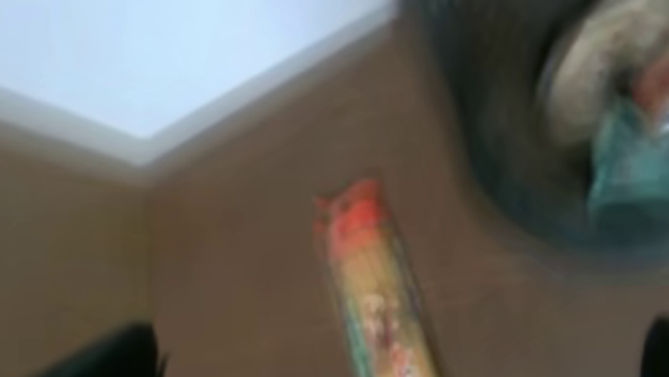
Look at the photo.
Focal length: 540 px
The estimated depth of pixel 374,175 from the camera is 621 mm.
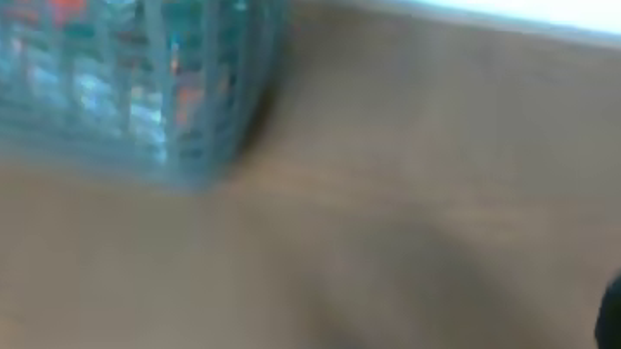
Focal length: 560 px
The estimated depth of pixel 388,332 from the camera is 393 mm.
